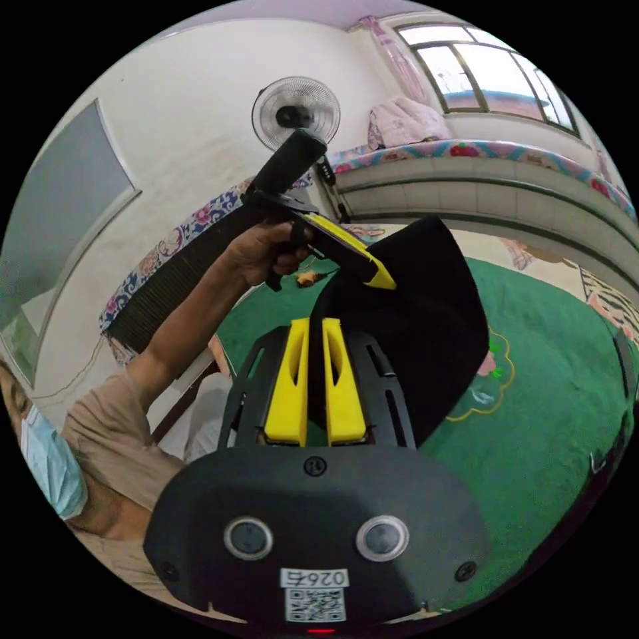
Say whether point 213,203 sits closer to the lens than point 383,460 does.
Answer:
no
Point 168,281 vs point 383,437: how much deeper into the scene is the first?
Answer:
roughly 85 cm
How far off is point 383,437 from point 417,194?
Answer:
roughly 142 cm
Which sits further from the lens, point 225,229 or point 193,442?
Answer:
point 225,229
What's the distance to point 417,194 from the camera position?
Answer:
roughly 97 cm
